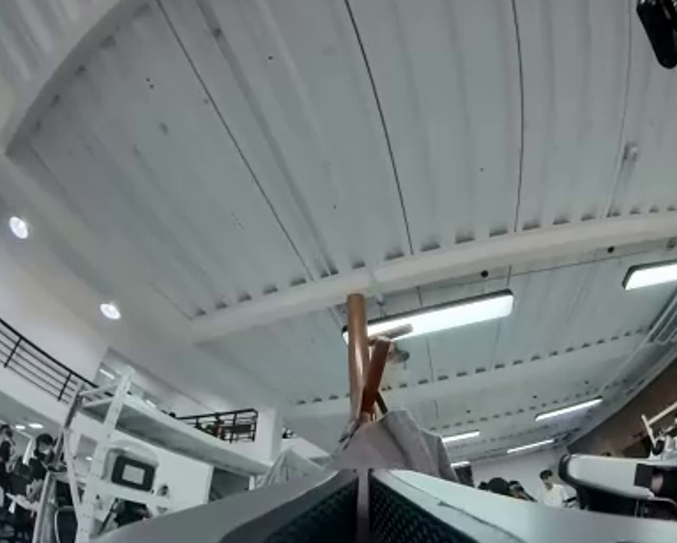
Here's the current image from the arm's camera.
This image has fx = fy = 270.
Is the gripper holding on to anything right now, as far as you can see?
Nothing visible between its fingers
Range to the spot at pixel (195,481)?
Approx. 3.29 meters.
Which of these two is further from the camera: the spot at pixel (313,260), the pole located at (354,351)?
The spot at pixel (313,260).
Check whether the distance from the camera to the spot at pixel (159,338) exceeds 3 meters.
No.
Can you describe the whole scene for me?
The camera looks up from low down in a large indoor space with a white ribbed ceiling, beams and long bright light fixtures. Brown rod-like pieces and some grey fabric rise in the middle, just beyond the gripper's two pale fingers. White shelving and a dark railing are on the left, and a few people are visible near the lower edges.
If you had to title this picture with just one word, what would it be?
Workshop
